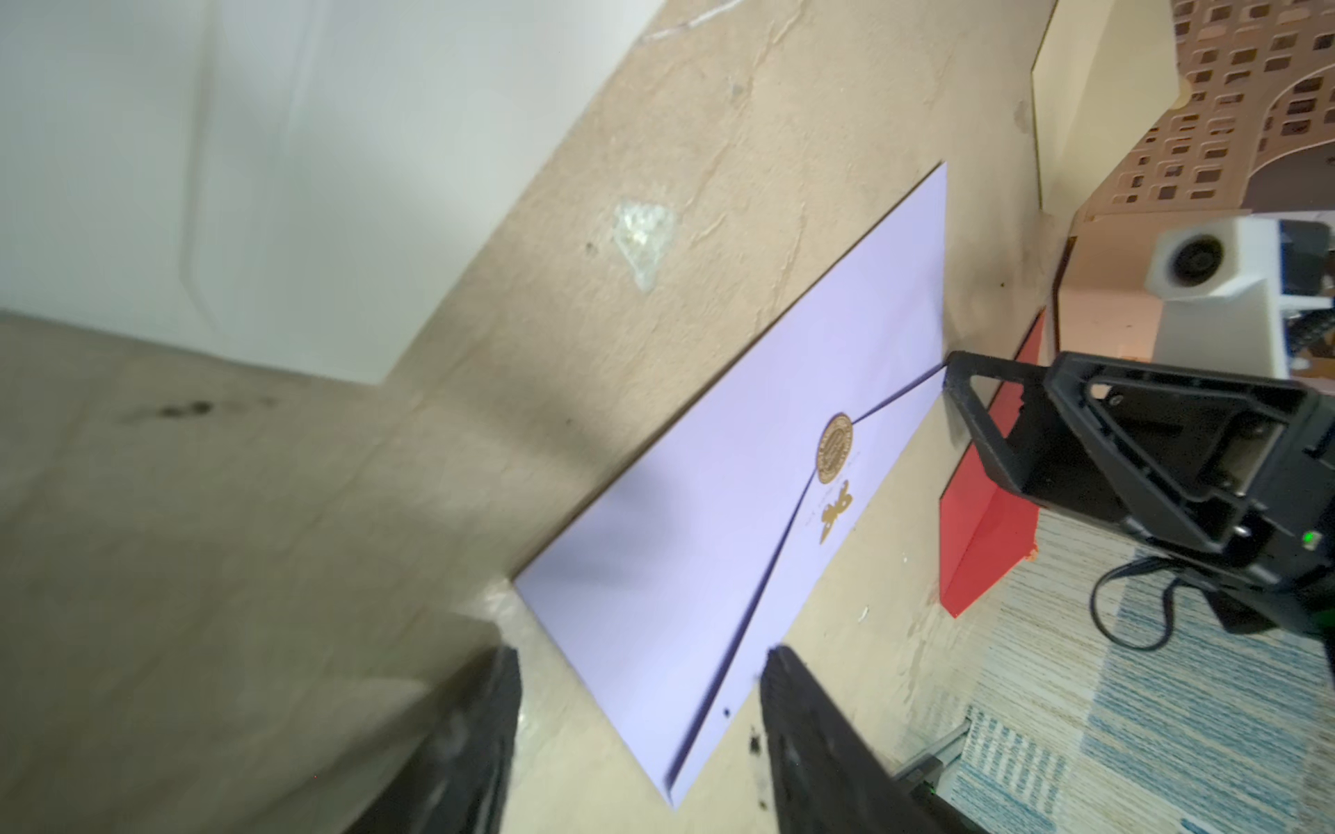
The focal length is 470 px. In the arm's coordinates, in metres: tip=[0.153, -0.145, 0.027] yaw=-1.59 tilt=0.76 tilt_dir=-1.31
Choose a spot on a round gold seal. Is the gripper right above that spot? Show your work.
Round gold seal: pixel (836, 441)
Spot straight below the gripper: (589, 617)
Gap right in the picture ≈ 0.113 m
Gap up in the picture ≈ 0.013 m
Picture right, in the arm's axes = (cos(yaw), sin(yaw)) = (cos(-1.59), sin(-1.59)) = (-0.019, -1.000)
Picture up, in the arm's axes = (-sin(yaw), cos(yaw)) = (1.000, -0.019)
Move = gap right · picture right + gap up · picture up = 0.113 · (-0.019, -1.000) + 0.013 · (1.000, -0.019) = (0.011, -0.113) m
Target = tip + move = (0.153, -0.145) + (0.011, -0.113) = (0.164, -0.258) m
Length of the move = √(0.011² + (-0.113)²) = 0.114 m
Lined up (within 0.02 m)? 0.114 ≥ 0.02, so no
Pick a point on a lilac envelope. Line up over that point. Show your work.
Lilac envelope: pixel (669, 586)
Spot straight below the gripper: (589, 617)
Gap right in the picture ≈ 0.026 m
Gap up in the picture ≈ -0.004 m
Picture right, in the arm's axes = (cos(yaw), sin(yaw)) = (cos(-1.59), sin(-1.59)) = (-0.019, -1.000)
Picture up, in the arm's axes = (-sin(yaw), cos(yaw)) = (1.000, -0.019)
Move = gap right · picture right + gap up · picture up = 0.026 · (-0.019, -1.000) + (-0.004) · (1.000, -0.019) = (-0.004, -0.026) m
Target = tip + move = (0.153, -0.145) + (-0.004, -0.026) = (0.149, -0.171) m
Length of the move = √((-0.004)² + (-0.026)²) = 0.026 m
Already lined up (within 0.02 m)? 0.026 ≥ 0.02, so no
